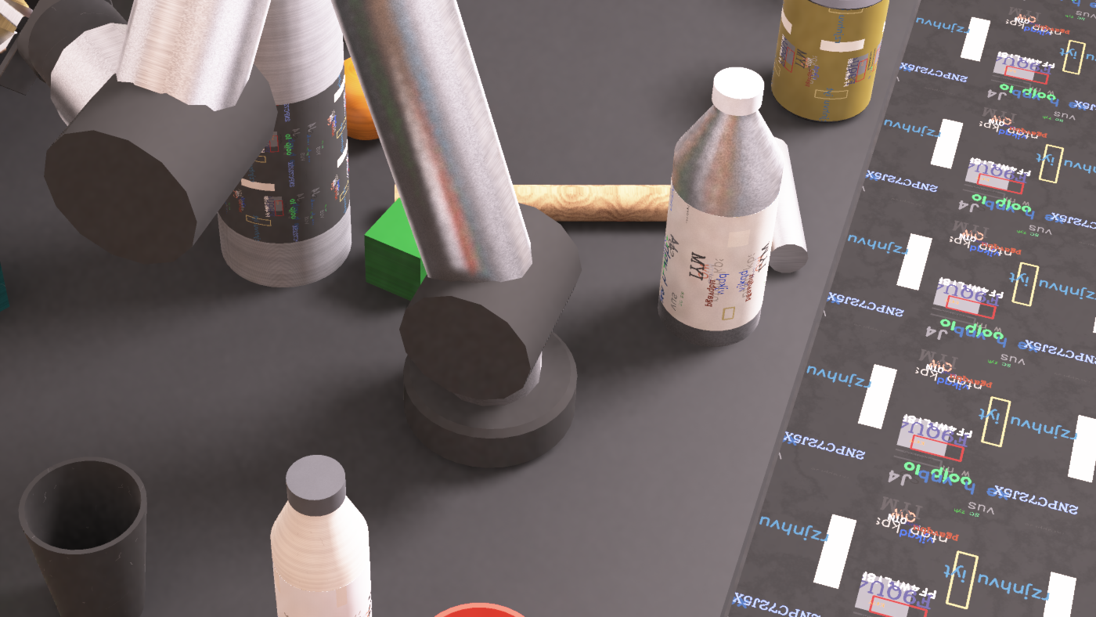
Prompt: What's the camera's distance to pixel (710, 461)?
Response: 49.0in

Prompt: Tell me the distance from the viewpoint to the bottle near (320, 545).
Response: 40.7in

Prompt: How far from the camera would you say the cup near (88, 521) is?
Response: 44.8in

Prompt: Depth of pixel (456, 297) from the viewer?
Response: 45.1in

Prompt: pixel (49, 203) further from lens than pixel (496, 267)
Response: yes

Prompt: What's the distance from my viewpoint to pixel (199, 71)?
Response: 38.0in

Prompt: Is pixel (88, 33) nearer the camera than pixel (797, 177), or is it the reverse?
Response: pixel (88, 33)

